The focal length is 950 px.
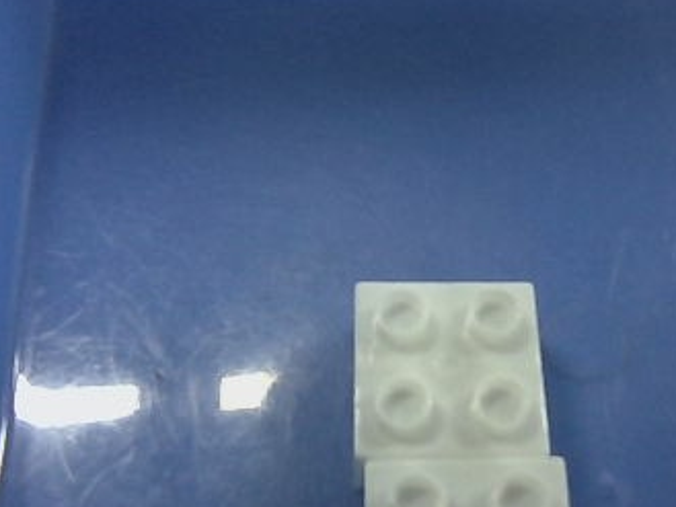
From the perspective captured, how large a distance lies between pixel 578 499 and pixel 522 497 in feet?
0.086

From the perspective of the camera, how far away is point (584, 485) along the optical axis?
169 millimetres

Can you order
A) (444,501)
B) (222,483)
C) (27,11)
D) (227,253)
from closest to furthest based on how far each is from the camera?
(444,501) < (222,483) < (227,253) < (27,11)

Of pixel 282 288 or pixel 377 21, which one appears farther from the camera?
pixel 377 21

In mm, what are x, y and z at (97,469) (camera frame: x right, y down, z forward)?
(-42, 38, 172)

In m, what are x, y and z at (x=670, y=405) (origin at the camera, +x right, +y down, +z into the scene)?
(0.063, 0.029, 0.176)

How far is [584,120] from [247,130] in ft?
0.243

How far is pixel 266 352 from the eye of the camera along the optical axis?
18.2 cm

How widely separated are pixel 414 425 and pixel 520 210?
0.205 feet

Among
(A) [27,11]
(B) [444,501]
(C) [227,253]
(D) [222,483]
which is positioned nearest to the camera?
(B) [444,501]

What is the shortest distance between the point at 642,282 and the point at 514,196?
3.2 cm

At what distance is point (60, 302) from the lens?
0.188m

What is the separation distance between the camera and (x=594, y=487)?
0.169 metres

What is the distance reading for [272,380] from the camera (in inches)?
7.06

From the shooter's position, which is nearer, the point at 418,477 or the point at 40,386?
the point at 418,477

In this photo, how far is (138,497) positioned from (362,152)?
84mm

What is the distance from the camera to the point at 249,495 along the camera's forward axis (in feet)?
0.554

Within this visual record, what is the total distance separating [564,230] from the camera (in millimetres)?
195

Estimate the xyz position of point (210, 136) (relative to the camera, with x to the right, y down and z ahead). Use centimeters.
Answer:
(-2.7, -2.5, 20.7)

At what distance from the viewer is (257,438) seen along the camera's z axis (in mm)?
174

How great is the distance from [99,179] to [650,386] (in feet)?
0.389

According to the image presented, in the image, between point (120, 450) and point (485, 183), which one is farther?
point (485, 183)

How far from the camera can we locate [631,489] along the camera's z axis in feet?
0.553
